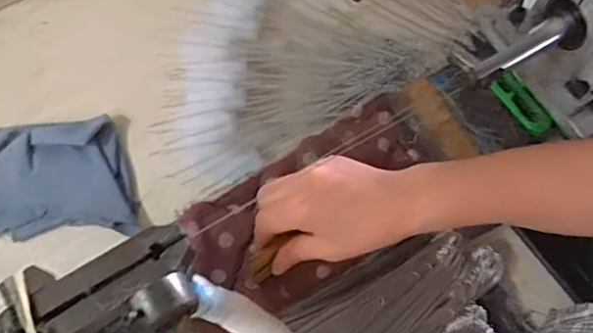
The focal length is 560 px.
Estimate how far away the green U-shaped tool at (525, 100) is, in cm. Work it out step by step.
Edges: (496, 76), (547, 134)
Actual span across the view ~ 6.7 cm
Apparent span = sqrt((547 - 496)**2 + (134 - 76)**2) = 77 px
Depth = focal length * actual span / apparent span = 560 * 6.7 / 77 = 48.7 cm
